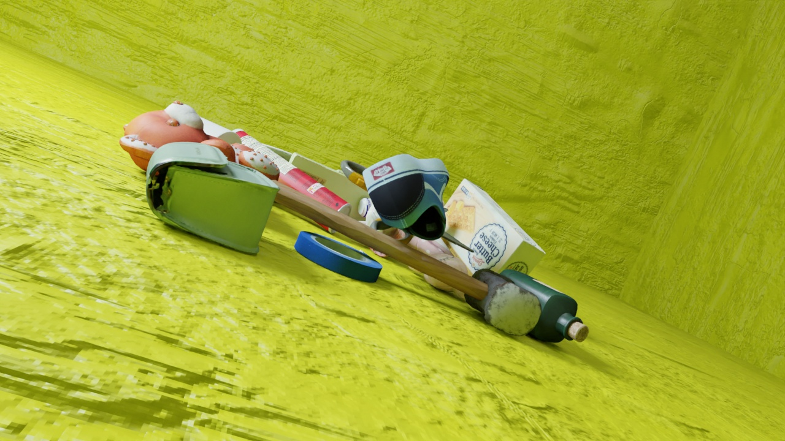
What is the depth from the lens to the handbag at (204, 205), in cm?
49.9
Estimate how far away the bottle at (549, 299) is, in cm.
69.0
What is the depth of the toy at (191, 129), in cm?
66.5
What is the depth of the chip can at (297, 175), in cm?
83.2
